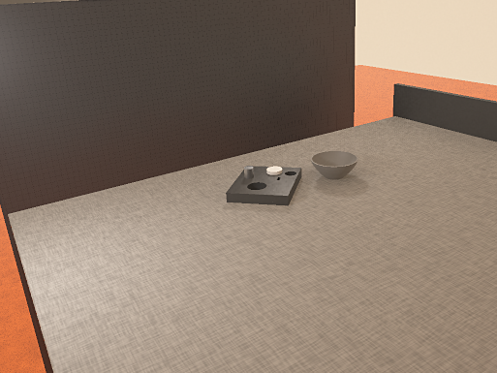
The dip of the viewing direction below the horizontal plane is 23°.
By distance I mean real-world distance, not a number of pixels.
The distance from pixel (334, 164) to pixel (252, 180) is 0.242 m.
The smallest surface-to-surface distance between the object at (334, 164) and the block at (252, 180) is 0.031 m.
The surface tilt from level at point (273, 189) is 0°.
